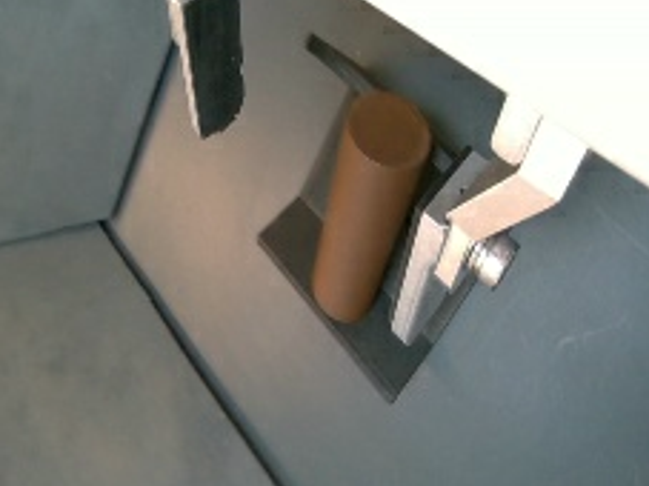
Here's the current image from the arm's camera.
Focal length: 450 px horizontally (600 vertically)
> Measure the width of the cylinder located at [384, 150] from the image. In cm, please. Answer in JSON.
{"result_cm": 4}
